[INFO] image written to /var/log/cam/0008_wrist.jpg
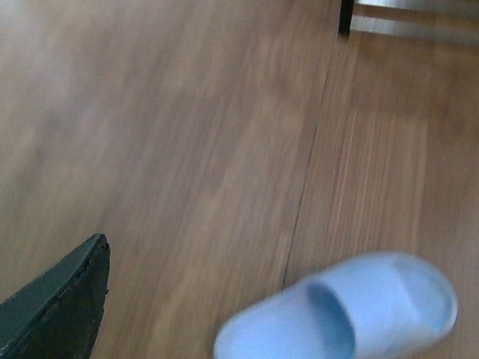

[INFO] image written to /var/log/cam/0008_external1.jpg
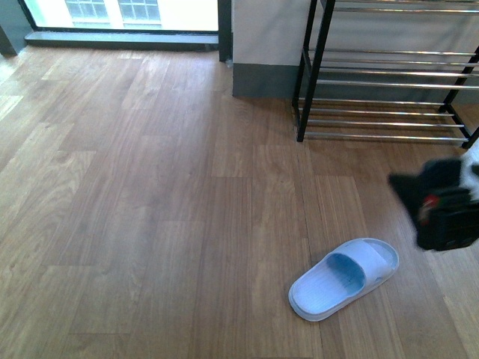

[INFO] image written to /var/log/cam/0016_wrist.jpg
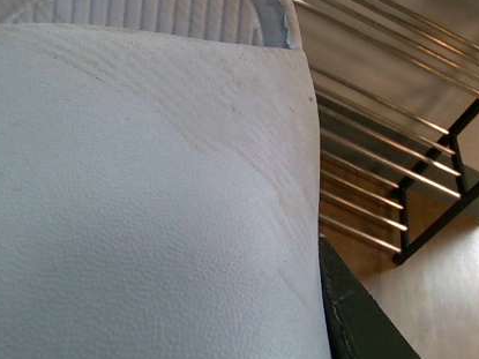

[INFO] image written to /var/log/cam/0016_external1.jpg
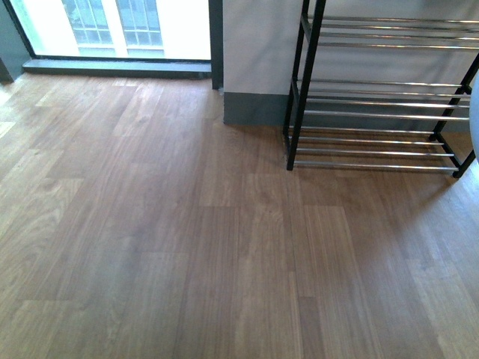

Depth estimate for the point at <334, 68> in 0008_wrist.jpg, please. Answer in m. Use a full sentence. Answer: The distance from the camera to the point at <334, 68> in 0008_wrist.jpg comes out to 0.61 m.
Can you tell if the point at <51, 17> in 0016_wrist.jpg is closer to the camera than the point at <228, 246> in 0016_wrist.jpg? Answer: no
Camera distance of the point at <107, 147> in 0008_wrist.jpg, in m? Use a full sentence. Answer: Relative to the camera, the point at <107, 147> in 0008_wrist.jpg sits at a depth of 0.59 m.
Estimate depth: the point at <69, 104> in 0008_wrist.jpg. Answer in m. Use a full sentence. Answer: The distance between the lens and the point at <69, 104> in 0008_wrist.jpg is 0.63 m.
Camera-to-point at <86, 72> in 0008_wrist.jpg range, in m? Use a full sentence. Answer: Seen from the camera, the point at <86, 72> in 0008_wrist.jpg lies at a depth of 0.65 m.
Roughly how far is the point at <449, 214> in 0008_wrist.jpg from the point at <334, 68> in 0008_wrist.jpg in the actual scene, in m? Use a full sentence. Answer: In the real scene, the point at <449, 214> in 0008_wrist.jpg and the point at <334, 68> in 0008_wrist.jpg are separated by 0.24 m, point to point.
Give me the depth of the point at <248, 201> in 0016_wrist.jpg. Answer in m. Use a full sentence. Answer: The range from the camera to the point at <248, 201> in 0016_wrist.jpg is 0.07 m.
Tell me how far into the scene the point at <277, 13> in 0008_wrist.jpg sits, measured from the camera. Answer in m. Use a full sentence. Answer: The distance from the camera to the point at <277, 13> in 0008_wrist.jpg comes out to 0.66 m.
